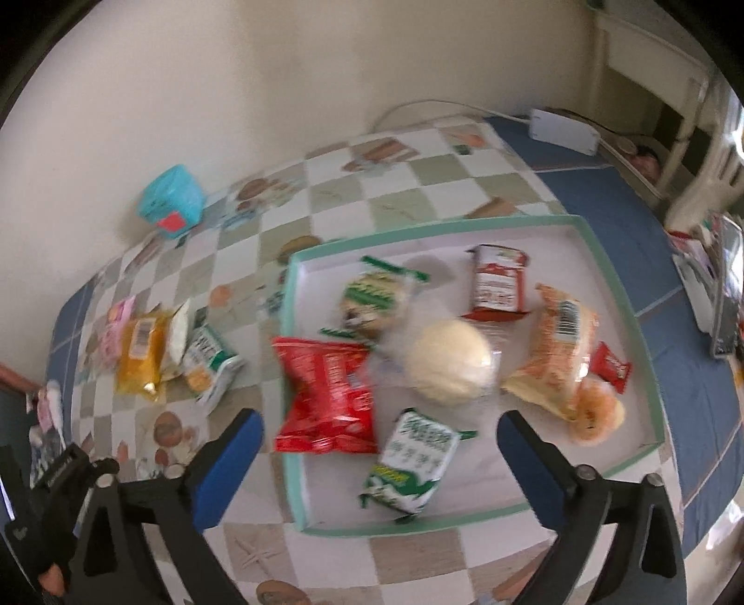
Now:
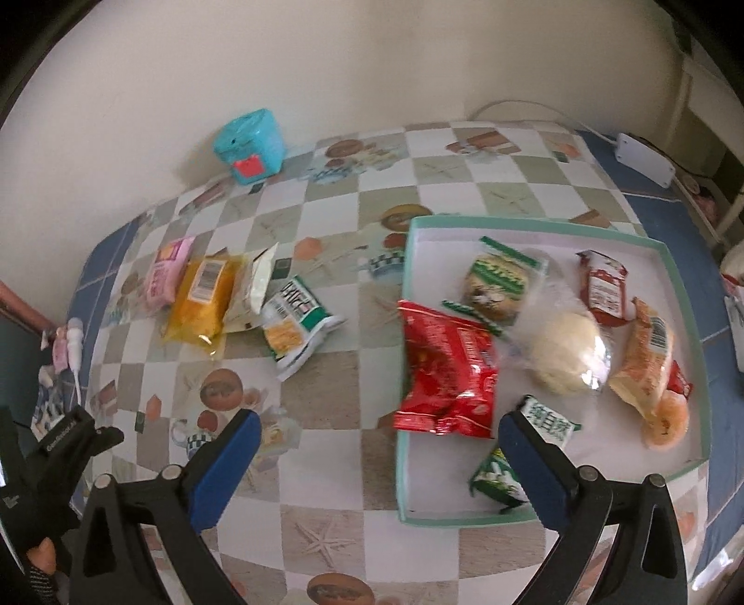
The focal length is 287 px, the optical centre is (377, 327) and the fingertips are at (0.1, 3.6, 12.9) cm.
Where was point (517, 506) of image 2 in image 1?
[413, 516]
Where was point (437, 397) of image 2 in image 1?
[308, 421]
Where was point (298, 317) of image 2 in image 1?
[207, 362]
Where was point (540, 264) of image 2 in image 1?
[417, 273]
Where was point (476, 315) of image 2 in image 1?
[354, 337]
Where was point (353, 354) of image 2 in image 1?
[256, 387]
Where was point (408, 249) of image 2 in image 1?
[288, 285]
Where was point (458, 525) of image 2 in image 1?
[366, 534]
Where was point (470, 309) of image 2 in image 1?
[349, 332]
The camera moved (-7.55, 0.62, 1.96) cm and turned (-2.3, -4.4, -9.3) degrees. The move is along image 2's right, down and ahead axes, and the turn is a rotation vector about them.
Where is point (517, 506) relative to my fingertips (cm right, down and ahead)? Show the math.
In image 1: (413, 516)
Lens distortion: too large to triangulate
Depth ≈ 14.7 cm
Right of the camera ≈ 9.4 cm
Down from the camera ≈ 11.9 cm
Offset = (right, down, depth) - fingertips = (9.4, 11.9, 14.7) - (0.1, 3.6, 12.9) = (9.3, 8.3, 1.8) cm
Would the fingertips close on that exact spot? no
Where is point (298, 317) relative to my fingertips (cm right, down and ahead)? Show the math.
In image 1: (207, 362)
Lens distortion: too large to triangulate
Depth ≈ 21.2 cm
Right of the camera = (x - centre x) · depth / focal length = (298 - 377) · 21.2 / 287 = -5.8 cm
Down from the camera = (y - centre y) · depth / focal length = (317 - 327) · 21.2 / 287 = -0.7 cm
Offset = (right, down, depth) - fingertips = (-5.8, -0.7, 21.2) - (0.1, 3.6, 12.9) = (-5.9, -4.3, 8.3) cm
Would the fingertips close on that exact spot? no
